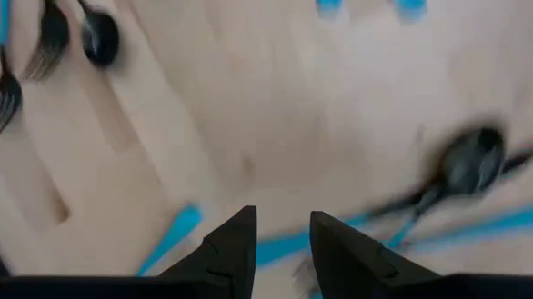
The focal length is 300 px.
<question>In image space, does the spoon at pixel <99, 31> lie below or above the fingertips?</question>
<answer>In the shot, the spoon at pixel <99, 31> is above the fingertips.</answer>
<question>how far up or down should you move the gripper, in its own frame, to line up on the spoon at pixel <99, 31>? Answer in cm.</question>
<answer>Shift 7.3 centimetres up.</answer>
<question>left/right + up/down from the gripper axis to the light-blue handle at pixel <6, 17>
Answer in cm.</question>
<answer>You'd move 21.7 centimetres left and 8.6 centimetres up.</answer>
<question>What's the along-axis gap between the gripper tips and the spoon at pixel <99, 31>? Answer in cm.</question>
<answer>14.3 centimetres.</answer>
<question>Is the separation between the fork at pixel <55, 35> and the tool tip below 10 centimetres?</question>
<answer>no</answer>
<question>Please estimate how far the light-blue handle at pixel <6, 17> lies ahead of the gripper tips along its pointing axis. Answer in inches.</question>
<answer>Roughly 6.7 inches ahead of the tips.</answer>
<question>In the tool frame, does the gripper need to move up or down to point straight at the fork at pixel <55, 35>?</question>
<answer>You'd move up.</answer>
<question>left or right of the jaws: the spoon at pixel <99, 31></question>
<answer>It's left for the spoon at pixel <99, 31>.</answer>
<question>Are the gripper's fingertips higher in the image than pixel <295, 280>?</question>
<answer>Yes.</answer>
